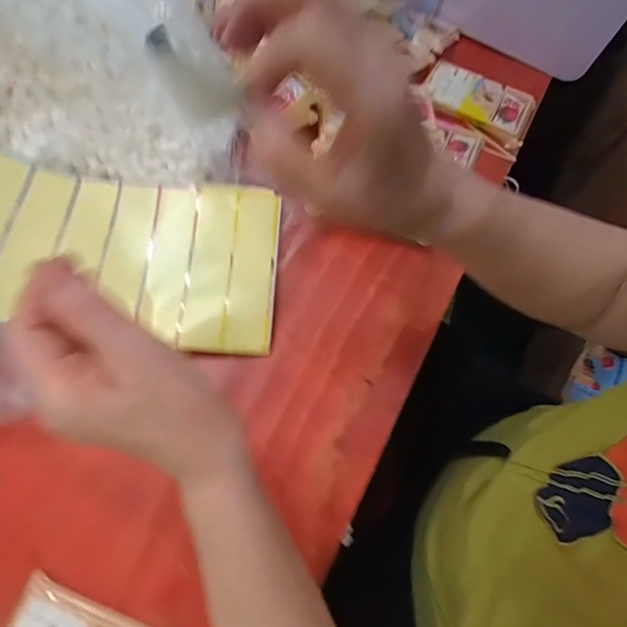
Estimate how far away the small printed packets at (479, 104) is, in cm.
51.7
